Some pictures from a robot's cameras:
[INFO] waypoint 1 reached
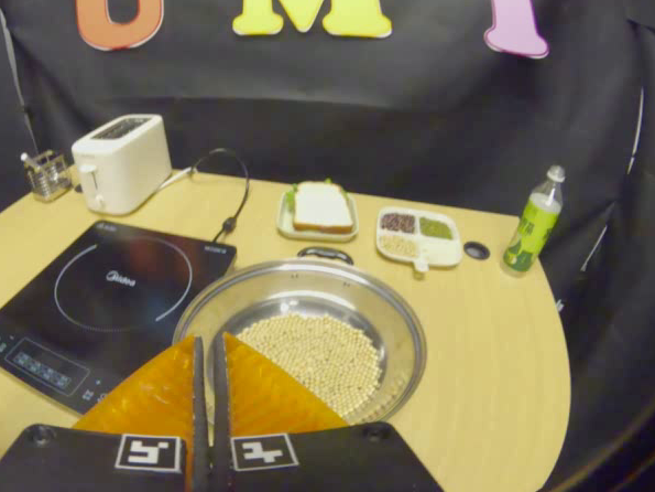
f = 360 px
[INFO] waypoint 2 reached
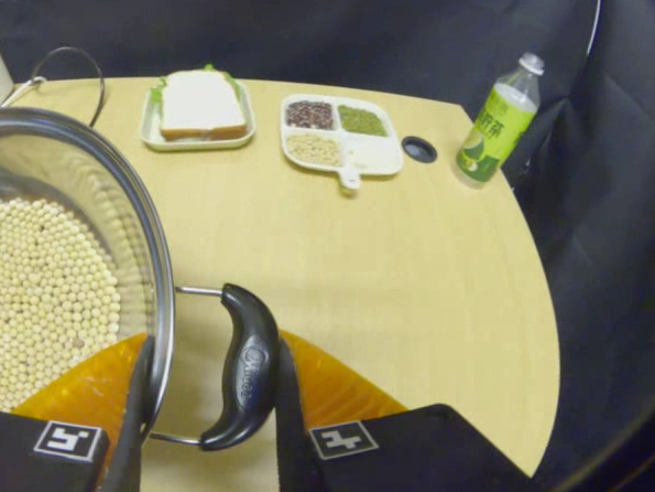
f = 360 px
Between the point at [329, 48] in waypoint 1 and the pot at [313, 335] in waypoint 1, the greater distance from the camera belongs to the point at [329, 48] in waypoint 1.
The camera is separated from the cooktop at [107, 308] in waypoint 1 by thirty-seven centimetres.
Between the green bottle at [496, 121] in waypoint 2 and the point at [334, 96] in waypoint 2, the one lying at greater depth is the point at [334, 96] in waypoint 2.
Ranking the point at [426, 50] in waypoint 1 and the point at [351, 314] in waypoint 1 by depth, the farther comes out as the point at [426, 50] in waypoint 1.
